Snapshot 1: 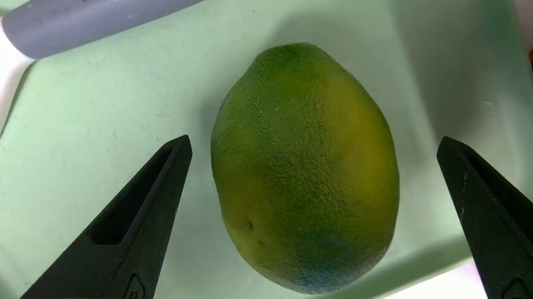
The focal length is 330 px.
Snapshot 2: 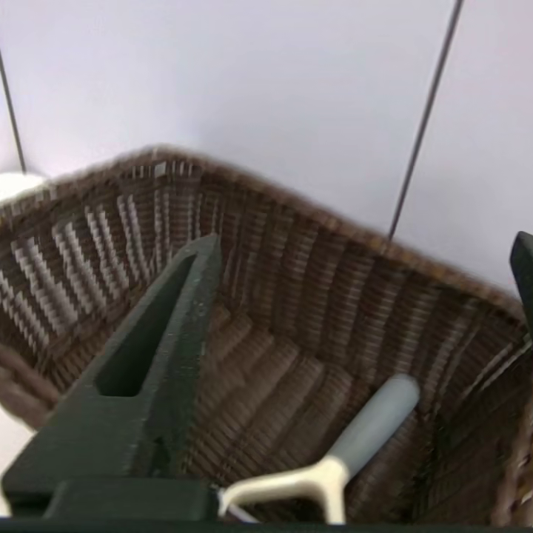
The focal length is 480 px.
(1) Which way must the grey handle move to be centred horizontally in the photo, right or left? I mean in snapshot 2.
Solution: left
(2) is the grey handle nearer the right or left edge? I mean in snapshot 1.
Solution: left
